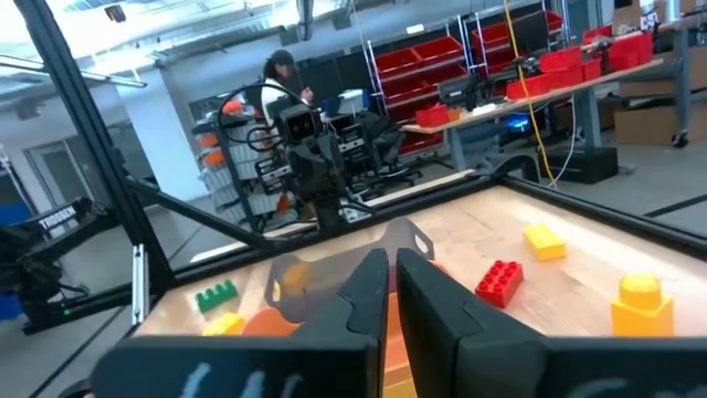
Measuring the gap starting at the gripper and ending at the small yellow block at pixel (x=544, y=241), which direction would the ruler point, from the camera's view, left or right?
right
If the photo were a map with north at the top, would the small orange-yellow block at pixel (x=642, y=309) be north of the small yellow block at pixel (x=544, y=241)?
no
The small orange-yellow block at pixel (x=642, y=309) would fall on which page of a book spread, right or left, if the image is printed mirrored?
left
If a tool sits on the left side of the small yellow block at pixel (x=544, y=241) in the camera's view and pushes it sideways, will the small yellow block at pixel (x=544, y=241) move away from the gripper?
yes
One person says the small orange-yellow block at pixel (x=642, y=309) is left of the red eight-stud block at pixel (x=497, y=287) in the camera view; another says right. Which word did the mistaken person use: left or right?
left
